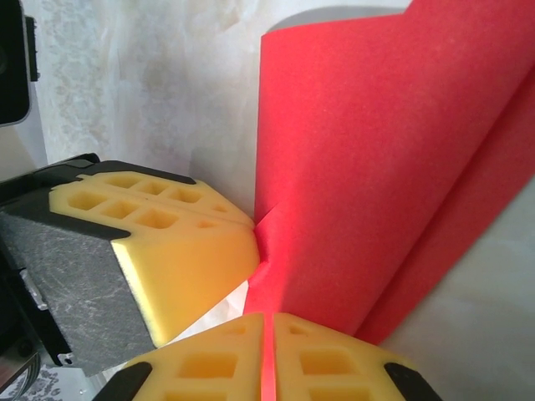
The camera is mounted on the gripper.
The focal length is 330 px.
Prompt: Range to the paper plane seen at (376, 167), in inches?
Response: about 2.9 inches

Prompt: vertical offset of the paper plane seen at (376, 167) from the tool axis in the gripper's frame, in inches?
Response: up by 1.9 inches

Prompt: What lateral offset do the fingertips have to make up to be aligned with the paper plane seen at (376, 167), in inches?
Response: right by 0.9 inches

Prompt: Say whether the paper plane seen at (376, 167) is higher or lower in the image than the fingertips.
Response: higher

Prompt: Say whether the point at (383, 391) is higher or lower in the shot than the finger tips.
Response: lower

